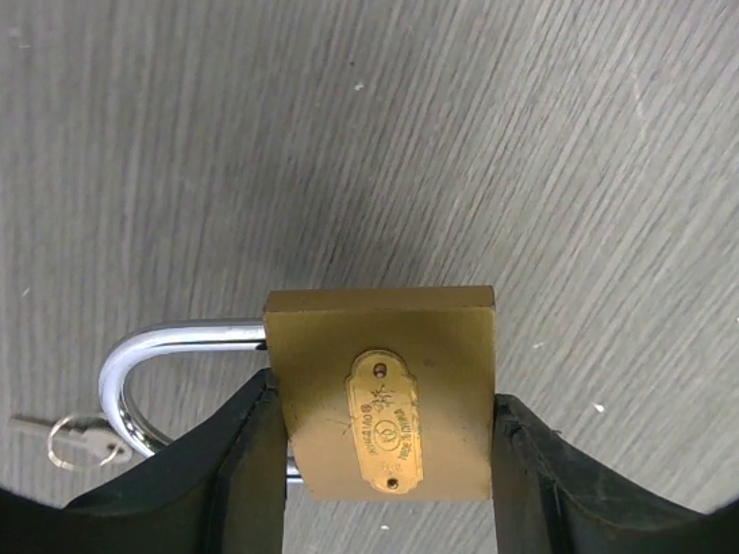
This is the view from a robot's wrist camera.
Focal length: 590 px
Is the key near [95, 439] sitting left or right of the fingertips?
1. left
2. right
1. left
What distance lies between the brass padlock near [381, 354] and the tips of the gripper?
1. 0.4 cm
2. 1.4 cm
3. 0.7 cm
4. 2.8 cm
4. 2.8 cm
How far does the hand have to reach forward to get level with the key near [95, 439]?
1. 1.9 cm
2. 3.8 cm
1. 1.9 cm
